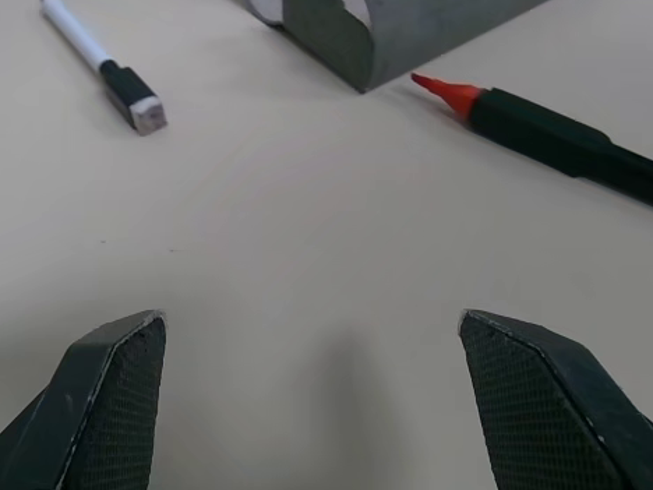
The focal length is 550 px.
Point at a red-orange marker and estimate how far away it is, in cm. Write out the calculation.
Position in the image: (521, 124)
Edges: (554, 166), (573, 121)
Size in pixels = √((573 − 554)² + (166 − 121)²) = 49 px
True size ≈ 1.5 cm
Distance = focal length × true size / size in pixels = 550 × 1.5 / 49 = 16.8 cm
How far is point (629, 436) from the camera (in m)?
0.063
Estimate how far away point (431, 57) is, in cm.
21.9
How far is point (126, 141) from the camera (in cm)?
20.6
